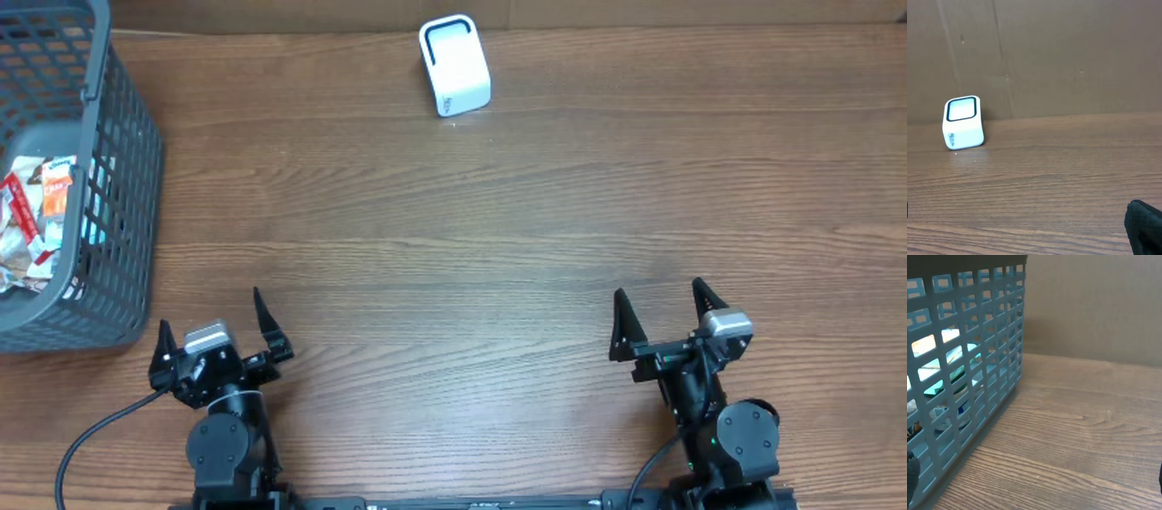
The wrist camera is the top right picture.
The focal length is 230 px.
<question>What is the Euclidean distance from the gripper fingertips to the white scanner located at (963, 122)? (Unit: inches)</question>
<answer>16.9</answer>
